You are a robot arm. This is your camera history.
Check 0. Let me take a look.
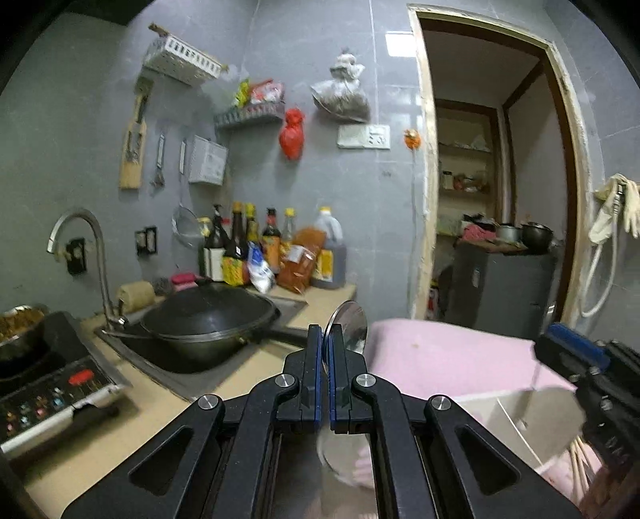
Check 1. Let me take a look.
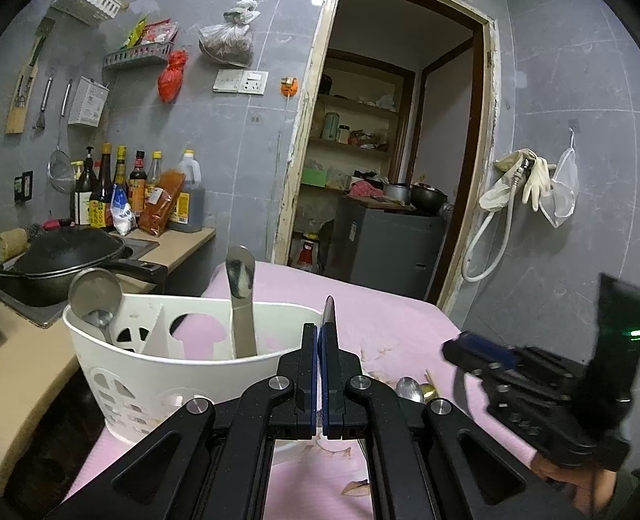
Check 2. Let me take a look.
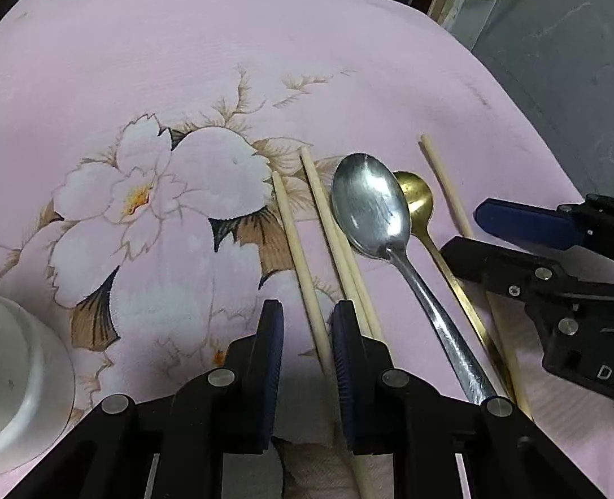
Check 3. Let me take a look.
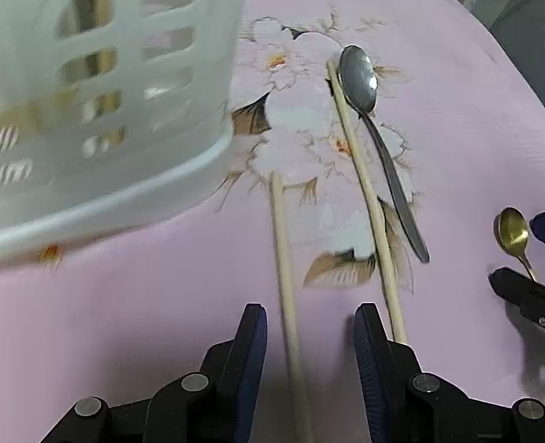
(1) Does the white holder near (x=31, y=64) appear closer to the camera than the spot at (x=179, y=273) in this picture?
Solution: yes
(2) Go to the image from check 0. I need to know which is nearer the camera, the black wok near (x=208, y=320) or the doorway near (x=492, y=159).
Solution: black wok
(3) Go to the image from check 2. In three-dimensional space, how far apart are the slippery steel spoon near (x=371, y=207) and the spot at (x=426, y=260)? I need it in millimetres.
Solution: 34
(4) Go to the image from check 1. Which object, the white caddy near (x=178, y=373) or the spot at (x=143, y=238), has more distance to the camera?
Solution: spot at (x=143, y=238)
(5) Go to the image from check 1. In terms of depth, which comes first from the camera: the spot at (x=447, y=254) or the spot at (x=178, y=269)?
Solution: spot at (x=178, y=269)
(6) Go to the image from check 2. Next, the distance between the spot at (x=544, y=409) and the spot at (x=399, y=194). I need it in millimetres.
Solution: 121
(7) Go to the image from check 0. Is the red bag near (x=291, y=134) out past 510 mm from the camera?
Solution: yes
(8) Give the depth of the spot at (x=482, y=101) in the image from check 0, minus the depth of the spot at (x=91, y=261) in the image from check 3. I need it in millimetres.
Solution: 1271
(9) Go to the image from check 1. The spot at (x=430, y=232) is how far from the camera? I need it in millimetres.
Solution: 1309
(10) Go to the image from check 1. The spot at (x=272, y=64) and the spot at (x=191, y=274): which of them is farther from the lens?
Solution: spot at (x=191, y=274)
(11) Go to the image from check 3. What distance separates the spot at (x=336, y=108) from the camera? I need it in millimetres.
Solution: 200
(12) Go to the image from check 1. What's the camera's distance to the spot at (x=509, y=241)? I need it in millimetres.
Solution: 816
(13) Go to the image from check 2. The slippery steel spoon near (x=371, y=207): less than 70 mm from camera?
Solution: no
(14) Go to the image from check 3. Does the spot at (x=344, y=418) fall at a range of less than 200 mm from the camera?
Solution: yes
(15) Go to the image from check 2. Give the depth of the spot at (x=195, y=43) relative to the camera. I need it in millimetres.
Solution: 186
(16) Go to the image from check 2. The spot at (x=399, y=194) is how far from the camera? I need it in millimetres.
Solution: 141
